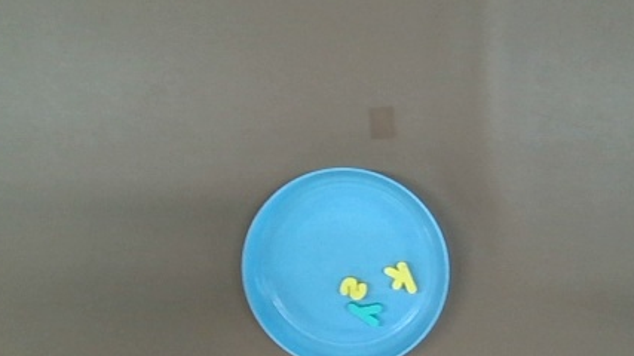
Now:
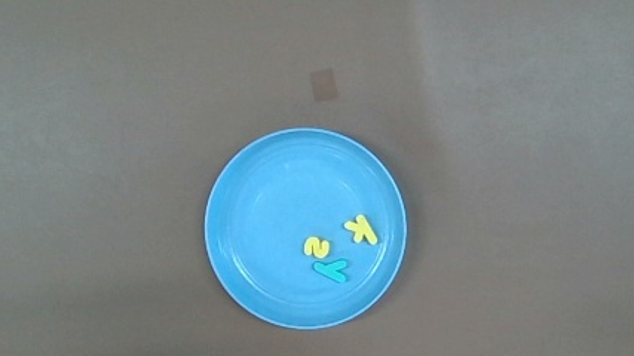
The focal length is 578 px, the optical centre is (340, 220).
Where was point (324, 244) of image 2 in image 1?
[361, 286]
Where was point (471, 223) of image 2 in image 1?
[516, 285]
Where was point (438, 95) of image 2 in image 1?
[501, 149]
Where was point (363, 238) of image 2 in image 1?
[401, 285]
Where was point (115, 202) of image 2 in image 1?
[157, 214]
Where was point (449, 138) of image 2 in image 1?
[506, 195]
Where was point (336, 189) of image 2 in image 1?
[380, 232]
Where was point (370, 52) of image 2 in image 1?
[435, 95]
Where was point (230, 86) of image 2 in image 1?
[286, 113]
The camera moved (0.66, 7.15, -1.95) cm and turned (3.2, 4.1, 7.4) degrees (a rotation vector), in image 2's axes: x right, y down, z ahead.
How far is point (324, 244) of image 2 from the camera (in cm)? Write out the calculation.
Same point in image 1: (361, 286)
Lens distortion: small
Corrected for the turn = (361, 286) rotated by (-3.2, -4.1, -7.4) degrees = (330, 318)
Shift in y = 318 − 244 = 74 px
Pixels from centre = 318 − 220 = 98 px
Depth = (focal length × move down − pixels from centre × move ahead) / shift = (578 × 7.15 − 98 × (-1.95)) / 74 = (4132.7 − (-191.1)) / 74 = 4323.8 / 74 = 58.4 cm
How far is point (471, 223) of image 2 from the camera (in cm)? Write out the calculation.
Same point in image 1: (516, 285)
Lens distortion: small
Corrected for the turn = (516, 285) rotated by (-3.2, -4.1, -7.4) degrees = (482, 296)
Shift in y = 296 − 223 = 73 px
Pixels from centre = 296 − 220 = 76 px
Depth = (focal length × move down − pixels from centre × move ahead) / shift = (578 × 7.15 − 76 × (-1.95)) / 73 = (4132.7 − (-148.2)) / 73 = 4280.9 / 73 = 58.6 cm
